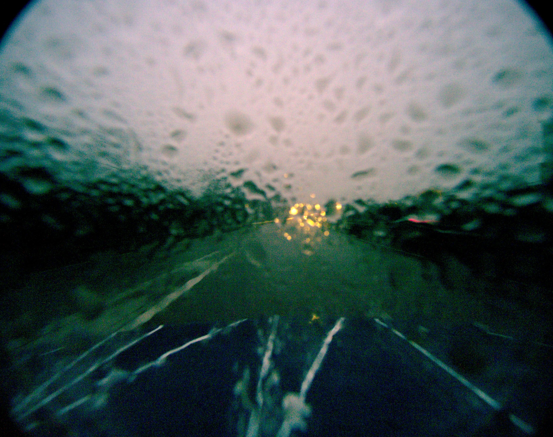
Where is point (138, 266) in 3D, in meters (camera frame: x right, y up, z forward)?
(-5.25, -1.73, 7.34)

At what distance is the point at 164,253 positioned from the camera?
10148 mm

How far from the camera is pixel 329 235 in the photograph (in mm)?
16578

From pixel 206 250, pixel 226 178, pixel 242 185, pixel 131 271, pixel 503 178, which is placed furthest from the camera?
pixel 242 185

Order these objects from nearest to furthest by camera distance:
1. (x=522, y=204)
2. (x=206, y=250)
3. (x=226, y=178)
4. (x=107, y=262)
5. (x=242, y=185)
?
(x=107, y=262) < (x=206, y=250) < (x=522, y=204) < (x=226, y=178) < (x=242, y=185)

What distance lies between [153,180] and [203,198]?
22264 mm

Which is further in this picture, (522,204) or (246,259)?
(522,204)

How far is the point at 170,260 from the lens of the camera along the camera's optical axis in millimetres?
8402

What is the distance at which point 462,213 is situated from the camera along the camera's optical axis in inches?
1107

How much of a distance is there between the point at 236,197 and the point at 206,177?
75.7 feet

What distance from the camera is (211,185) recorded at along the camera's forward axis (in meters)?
57.9

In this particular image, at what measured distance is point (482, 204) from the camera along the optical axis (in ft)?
80.4

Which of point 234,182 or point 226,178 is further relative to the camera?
point 234,182

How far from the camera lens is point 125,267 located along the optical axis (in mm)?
7294

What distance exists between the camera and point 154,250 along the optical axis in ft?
37.4

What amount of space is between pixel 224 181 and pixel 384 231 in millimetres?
50818

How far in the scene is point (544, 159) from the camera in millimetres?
49182

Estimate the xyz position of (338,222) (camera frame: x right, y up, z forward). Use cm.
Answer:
(767, -24, 2460)

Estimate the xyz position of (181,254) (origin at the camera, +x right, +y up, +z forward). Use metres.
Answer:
(-4.82, -1.68, 9.79)

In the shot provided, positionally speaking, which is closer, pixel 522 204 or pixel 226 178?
pixel 522 204

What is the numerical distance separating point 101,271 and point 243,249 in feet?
18.6

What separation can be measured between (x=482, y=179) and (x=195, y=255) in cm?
3249

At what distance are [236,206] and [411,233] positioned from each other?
117ft
